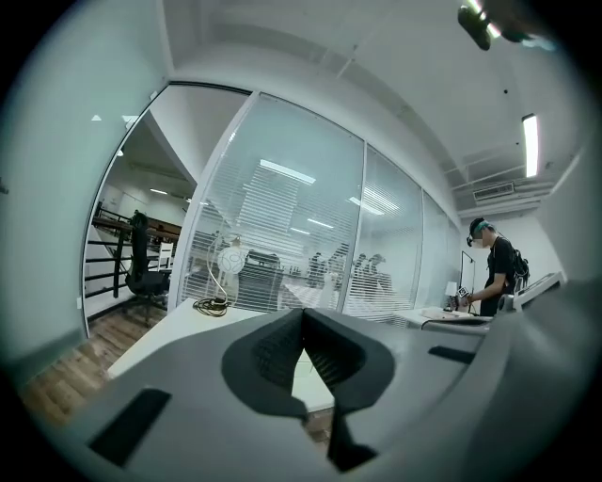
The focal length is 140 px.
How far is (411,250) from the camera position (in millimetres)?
1261

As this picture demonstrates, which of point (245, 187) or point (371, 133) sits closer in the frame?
point (245, 187)

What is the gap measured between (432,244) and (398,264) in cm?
80.1

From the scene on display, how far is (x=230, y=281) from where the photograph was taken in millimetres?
728

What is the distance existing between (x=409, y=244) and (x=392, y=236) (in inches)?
11.78

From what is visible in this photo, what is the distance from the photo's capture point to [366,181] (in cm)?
110.6

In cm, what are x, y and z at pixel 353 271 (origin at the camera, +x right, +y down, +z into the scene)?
(37.3, 22.1, 98.9)

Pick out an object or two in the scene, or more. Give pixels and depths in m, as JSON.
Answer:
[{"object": "table", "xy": [179, 325], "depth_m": 0.363}]

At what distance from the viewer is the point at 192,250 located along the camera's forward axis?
26.33 inches

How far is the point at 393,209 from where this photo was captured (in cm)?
120.0

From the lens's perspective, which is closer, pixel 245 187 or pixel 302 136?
pixel 245 187

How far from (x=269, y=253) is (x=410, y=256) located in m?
1.38

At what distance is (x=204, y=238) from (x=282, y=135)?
34.76 inches

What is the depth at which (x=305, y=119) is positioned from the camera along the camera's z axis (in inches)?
38.10

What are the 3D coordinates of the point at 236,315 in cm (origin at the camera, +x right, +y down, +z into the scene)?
(-31.7, 36.2, 60.8)

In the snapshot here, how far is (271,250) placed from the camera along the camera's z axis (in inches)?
32.25

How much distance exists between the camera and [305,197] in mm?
914

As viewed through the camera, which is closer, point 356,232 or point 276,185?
point 276,185
